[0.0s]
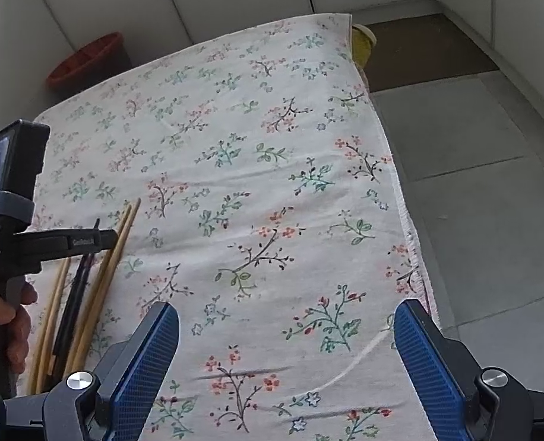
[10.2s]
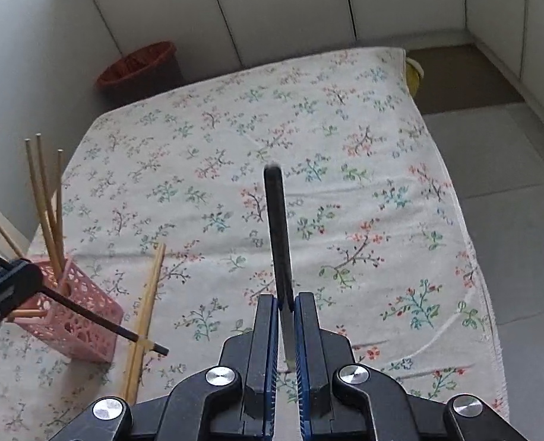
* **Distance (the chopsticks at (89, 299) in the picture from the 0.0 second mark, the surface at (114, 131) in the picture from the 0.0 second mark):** 26.5 centimeters
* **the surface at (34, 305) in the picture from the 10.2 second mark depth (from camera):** 32.1 centimeters
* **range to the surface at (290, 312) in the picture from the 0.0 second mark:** 24.2 centimeters
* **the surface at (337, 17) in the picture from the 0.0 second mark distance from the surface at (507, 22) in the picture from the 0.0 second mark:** 42.9 centimeters
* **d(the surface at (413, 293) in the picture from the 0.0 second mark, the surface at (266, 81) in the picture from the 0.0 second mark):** 30.7 centimeters
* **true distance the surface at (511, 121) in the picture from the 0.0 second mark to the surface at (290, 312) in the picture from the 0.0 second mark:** 72.9 centimeters
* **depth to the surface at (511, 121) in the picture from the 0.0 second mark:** 66.9 centimeters
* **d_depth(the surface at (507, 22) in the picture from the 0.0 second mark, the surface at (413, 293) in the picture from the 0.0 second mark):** 36.4 centimeters
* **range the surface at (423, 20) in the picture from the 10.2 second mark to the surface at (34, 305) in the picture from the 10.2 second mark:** 126.7 centimeters
